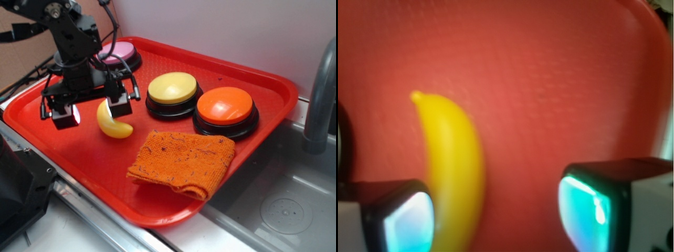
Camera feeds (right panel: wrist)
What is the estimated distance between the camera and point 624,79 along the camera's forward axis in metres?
0.12

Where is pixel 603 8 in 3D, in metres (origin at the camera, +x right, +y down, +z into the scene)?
(0.092, -0.104, 0.138)

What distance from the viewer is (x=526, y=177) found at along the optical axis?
104mm

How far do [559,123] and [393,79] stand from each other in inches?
4.37

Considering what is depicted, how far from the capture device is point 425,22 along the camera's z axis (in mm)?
119

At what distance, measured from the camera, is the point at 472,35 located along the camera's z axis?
4.74 inches

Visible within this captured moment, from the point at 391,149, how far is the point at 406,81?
44 mm

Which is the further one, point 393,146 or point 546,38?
point 546,38

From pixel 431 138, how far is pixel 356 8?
0.13m

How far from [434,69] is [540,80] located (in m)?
0.07

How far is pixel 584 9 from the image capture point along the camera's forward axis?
5.32 inches

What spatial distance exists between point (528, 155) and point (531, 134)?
0.01 meters

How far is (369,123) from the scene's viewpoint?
0.10 metres

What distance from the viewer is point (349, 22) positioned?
0.12m

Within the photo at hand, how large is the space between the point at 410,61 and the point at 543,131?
99 millimetres

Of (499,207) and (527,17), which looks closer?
(499,207)

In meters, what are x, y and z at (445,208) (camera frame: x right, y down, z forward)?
(-0.024, 0.037, 0.078)

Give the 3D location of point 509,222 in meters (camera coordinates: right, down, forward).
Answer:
(0.007, 0.054, 0.097)

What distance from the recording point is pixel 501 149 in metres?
0.11

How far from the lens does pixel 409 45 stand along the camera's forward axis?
11.5 cm

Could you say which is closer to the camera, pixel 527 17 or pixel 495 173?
pixel 495 173
